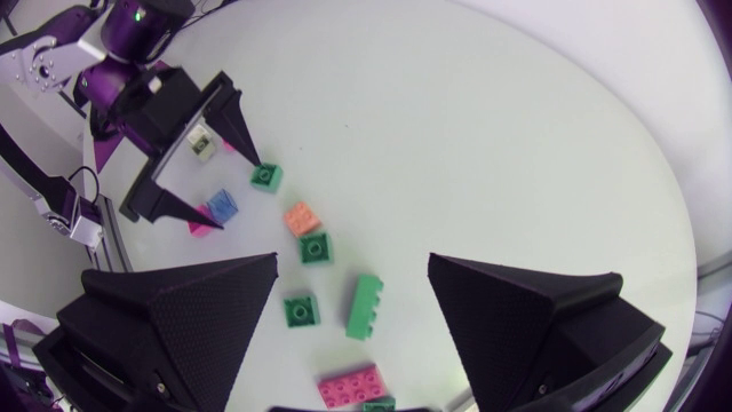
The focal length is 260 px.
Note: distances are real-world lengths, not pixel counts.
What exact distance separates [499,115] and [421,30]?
24.3 cm

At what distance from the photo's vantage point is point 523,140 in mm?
308

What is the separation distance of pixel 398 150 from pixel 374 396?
0.929ft

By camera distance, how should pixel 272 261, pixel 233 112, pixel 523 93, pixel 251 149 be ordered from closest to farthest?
pixel 272 261, pixel 233 112, pixel 251 149, pixel 523 93

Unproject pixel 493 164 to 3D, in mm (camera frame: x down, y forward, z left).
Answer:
(-36, 299, -175)

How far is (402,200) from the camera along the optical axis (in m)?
0.30

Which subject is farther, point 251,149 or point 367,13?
point 367,13

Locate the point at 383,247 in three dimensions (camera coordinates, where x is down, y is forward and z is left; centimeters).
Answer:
(5.9, 27.7, -2.9)

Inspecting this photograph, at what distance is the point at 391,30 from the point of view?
438mm

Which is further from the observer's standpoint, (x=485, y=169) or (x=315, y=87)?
(x=315, y=87)

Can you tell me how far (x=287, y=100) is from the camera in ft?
1.27

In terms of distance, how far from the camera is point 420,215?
28.6 centimetres

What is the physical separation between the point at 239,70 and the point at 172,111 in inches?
15.43

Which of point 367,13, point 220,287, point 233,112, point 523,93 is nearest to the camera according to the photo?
point 220,287

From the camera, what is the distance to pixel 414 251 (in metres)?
0.27

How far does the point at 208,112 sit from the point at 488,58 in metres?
0.45

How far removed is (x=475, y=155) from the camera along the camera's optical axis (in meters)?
0.31

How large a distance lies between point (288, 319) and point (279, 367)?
6.7 cm

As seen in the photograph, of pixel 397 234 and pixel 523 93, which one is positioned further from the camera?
pixel 523 93

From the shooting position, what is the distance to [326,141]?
0.34m

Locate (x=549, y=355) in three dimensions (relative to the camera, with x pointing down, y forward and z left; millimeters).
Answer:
(36, 37, -43)

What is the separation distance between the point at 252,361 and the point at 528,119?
0.49m

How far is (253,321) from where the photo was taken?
0.286 ft
